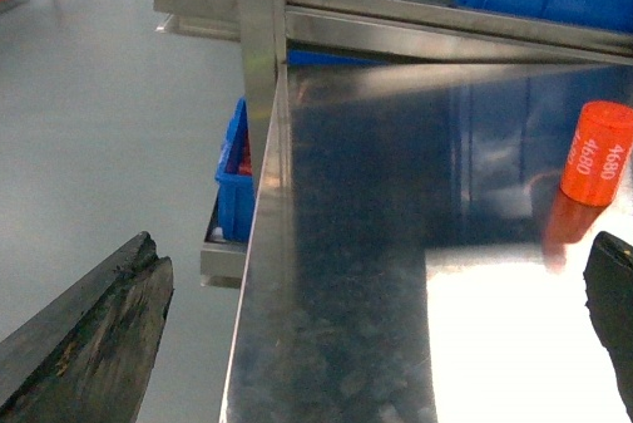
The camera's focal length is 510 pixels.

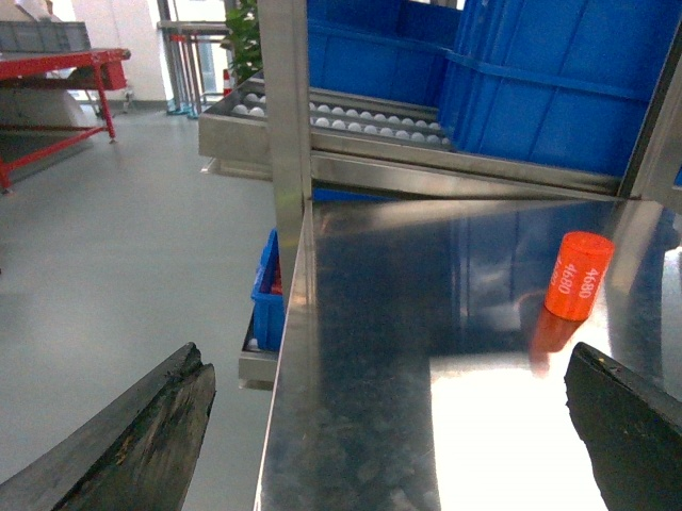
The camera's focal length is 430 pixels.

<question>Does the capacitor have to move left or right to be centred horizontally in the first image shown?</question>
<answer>Left</answer>
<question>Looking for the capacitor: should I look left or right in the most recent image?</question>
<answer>Right</answer>
